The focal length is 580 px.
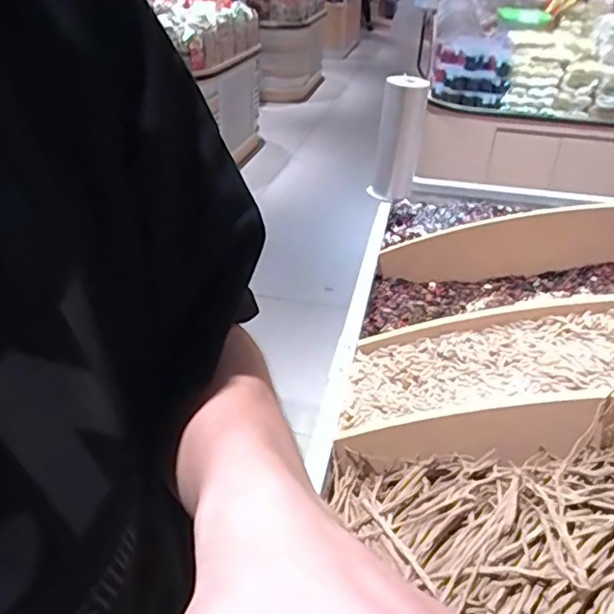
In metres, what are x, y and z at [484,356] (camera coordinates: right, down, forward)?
(0.237, 0.066, 0.780)

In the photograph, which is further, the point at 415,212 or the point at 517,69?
the point at 517,69

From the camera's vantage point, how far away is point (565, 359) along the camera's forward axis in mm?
708

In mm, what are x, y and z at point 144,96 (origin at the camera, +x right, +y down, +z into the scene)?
(-68, -88, 244)

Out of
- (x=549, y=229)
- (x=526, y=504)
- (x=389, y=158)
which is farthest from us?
(x=389, y=158)

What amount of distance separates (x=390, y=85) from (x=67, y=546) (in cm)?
122.8

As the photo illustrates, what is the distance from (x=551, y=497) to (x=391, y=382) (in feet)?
0.91

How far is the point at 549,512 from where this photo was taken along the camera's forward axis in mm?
569

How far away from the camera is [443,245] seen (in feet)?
4.20

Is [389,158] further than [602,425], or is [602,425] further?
[389,158]

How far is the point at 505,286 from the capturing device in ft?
3.50

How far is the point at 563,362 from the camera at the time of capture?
70.4 cm

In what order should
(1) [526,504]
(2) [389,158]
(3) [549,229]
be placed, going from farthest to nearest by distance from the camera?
1. (2) [389,158]
2. (3) [549,229]
3. (1) [526,504]

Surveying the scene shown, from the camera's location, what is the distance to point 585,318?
76.3cm

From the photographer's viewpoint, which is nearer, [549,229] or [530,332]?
[530,332]

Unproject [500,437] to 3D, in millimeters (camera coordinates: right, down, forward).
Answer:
(220, 148, 666)

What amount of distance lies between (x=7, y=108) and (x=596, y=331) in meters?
0.73

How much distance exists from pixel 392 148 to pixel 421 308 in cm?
40.1

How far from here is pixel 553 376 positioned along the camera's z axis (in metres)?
0.69

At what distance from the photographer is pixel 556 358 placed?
71.7cm

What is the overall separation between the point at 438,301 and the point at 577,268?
0.25m

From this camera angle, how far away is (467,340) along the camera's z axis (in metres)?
0.81

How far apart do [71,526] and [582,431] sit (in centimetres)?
55.4
